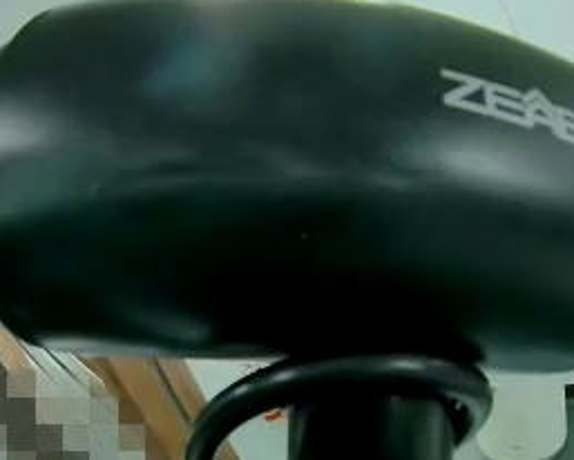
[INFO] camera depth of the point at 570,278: 7 centimetres
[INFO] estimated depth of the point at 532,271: 7 centimetres
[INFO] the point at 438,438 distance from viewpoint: 7 centimetres
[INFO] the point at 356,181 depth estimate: 7 centimetres
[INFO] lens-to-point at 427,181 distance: 7 centimetres
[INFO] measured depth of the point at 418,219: 7 centimetres
